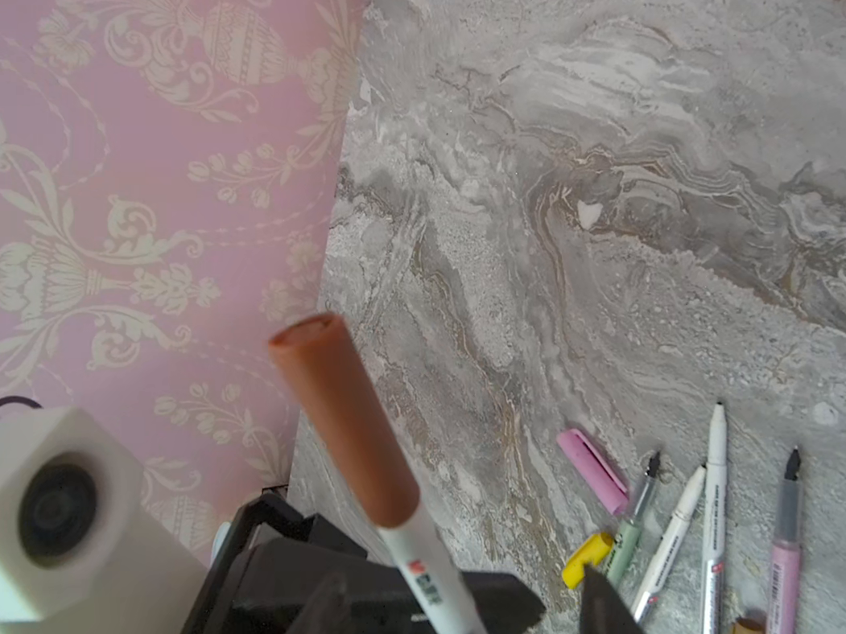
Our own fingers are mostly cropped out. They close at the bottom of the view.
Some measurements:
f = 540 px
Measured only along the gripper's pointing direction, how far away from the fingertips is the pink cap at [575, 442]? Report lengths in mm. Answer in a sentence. To be level with the pink cap at [575, 442], the gripper must still advance 213 mm.
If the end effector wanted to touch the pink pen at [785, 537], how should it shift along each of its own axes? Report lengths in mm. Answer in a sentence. Using the gripper's own axes, the move from the fingertips to the pink pen at [785, 537] is 157 mm to the right, 125 mm down and 119 mm forward.
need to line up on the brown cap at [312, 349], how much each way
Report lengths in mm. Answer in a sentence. Pointing the fingers straight at the brown cap at [312, 349] calls for a shift of 21 mm to the left and 45 mm up.
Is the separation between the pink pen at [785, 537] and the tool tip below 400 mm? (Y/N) Y
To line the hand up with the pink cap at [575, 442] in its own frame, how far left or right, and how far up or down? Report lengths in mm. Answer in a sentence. Aligning the claw with the pink cap at [575, 442] in the gripper's frame takes 79 mm to the right and 152 mm down.
